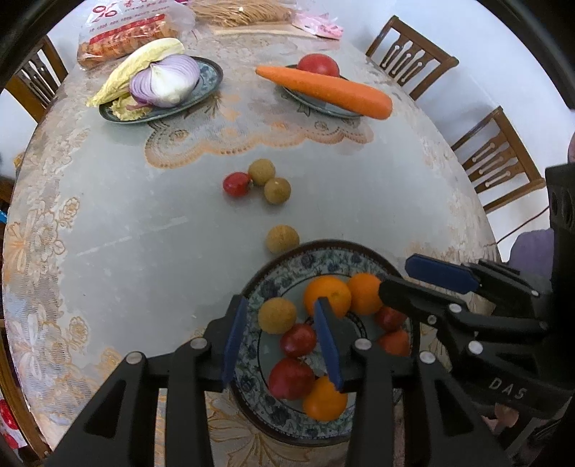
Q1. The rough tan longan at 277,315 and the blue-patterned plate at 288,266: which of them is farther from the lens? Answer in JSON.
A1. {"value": "blue-patterned plate"}

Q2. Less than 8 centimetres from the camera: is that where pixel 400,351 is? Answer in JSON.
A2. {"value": false}

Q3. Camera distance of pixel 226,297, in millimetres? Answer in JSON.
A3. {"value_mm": 165}

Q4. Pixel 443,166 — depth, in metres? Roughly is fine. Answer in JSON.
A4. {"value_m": 0.31}

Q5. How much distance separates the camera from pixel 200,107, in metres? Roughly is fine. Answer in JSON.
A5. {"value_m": 0.22}

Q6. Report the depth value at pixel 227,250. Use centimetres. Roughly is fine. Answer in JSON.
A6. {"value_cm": 18}

